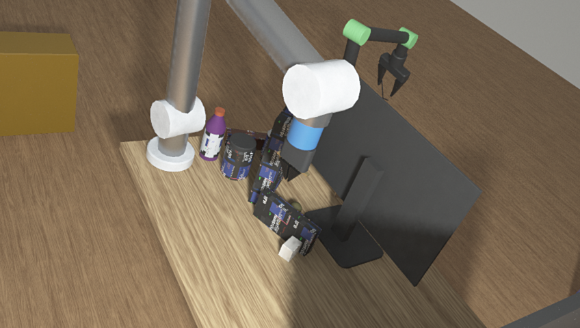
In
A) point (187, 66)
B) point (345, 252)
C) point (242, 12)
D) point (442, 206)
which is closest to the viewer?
point (242, 12)

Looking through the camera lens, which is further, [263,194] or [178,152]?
[178,152]

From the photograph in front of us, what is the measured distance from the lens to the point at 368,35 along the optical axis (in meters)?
1.45

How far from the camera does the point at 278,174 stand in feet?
4.79

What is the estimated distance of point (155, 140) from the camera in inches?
61.01

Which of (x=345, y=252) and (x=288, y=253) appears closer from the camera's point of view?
(x=288, y=253)

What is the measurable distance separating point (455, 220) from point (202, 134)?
5.962 feet

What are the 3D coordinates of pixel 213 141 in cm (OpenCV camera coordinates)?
(-22.9, -6.9, 155.7)

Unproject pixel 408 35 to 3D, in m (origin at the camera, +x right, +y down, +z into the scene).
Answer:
(0.391, -0.423, 1.706)

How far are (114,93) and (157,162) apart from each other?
1.49m

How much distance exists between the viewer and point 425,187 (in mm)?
1238

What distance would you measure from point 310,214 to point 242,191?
0.21m

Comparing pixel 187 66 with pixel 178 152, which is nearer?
pixel 187 66

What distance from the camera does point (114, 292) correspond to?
1.87m

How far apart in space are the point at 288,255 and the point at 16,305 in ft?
3.27

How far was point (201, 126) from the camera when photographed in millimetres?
1485

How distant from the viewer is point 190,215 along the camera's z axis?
140.2cm

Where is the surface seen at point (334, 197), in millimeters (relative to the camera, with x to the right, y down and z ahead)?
(143, 106, 1652)

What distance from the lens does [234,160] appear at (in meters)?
1.52

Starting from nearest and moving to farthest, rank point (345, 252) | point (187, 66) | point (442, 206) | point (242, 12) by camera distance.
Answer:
point (242, 12) → point (442, 206) → point (187, 66) → point (345, 252)

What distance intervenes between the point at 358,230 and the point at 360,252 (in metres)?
0.09

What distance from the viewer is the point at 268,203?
1422 millimetres

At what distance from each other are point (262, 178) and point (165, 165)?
29.0cm
